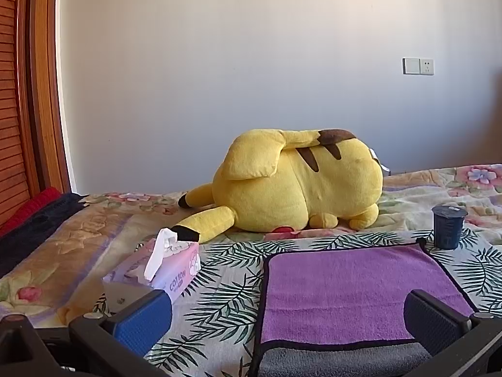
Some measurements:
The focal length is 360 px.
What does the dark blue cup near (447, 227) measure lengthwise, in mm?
That's around 80 mm.
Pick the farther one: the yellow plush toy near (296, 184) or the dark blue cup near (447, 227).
The yellow plush toy is further away.
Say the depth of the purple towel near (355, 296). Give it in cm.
Approximately 47.7 cm.
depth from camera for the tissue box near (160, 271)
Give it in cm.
Maybe 46.1 cm.
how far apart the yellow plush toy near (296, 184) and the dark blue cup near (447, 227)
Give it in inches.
I'd say 12.9 in.
